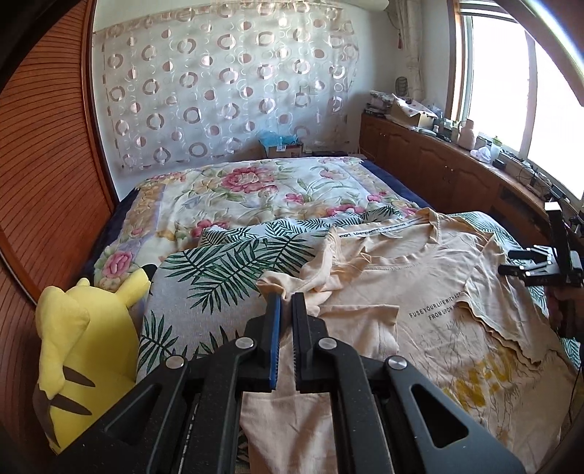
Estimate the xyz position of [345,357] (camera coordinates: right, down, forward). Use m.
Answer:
(0.020, 0.037, 0.066)

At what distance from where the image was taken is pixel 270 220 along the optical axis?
76.7 cm

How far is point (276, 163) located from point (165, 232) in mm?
769

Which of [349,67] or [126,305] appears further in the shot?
[349,67]

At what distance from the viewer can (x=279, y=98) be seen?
1593 millimetres

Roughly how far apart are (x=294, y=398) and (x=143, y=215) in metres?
0.868

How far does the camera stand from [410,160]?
1.474 metres

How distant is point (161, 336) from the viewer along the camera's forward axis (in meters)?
0.183

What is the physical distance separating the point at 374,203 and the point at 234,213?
0.589 m

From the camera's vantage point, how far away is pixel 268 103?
1.598 meters

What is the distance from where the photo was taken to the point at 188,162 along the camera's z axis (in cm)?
169.6

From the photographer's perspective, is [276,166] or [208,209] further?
[276,166]

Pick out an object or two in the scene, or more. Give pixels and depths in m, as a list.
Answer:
- t-shirt (420, 321): 0.191 m

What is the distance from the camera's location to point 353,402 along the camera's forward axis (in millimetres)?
47

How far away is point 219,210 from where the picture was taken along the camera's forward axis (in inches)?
33.18

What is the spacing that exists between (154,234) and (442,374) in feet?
2.621

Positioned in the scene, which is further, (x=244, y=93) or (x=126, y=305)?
(x=244, y=93)

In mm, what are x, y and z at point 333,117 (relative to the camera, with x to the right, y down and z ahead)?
(429, -1154, 1776)
